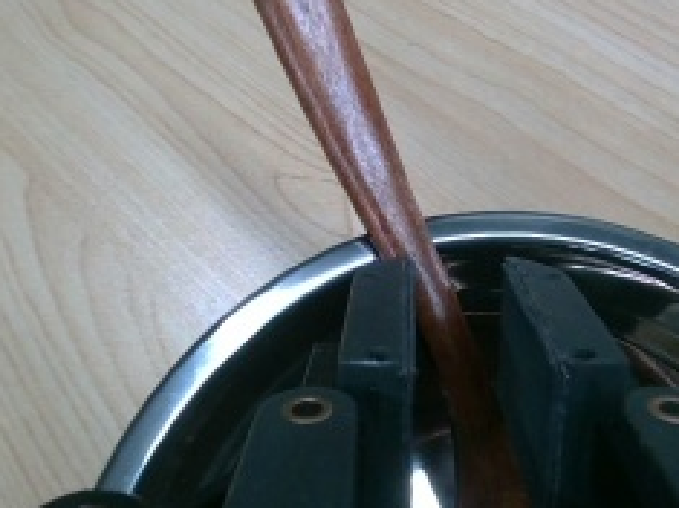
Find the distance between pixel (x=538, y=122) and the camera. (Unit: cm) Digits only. 19.1
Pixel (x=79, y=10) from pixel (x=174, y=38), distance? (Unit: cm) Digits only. 4.1
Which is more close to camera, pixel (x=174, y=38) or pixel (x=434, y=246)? pixel (x=434, y=246)
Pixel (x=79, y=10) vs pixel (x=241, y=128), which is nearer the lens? pixel (x=241, y=128)
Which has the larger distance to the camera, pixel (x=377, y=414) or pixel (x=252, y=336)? pixel (x=252, y=336)
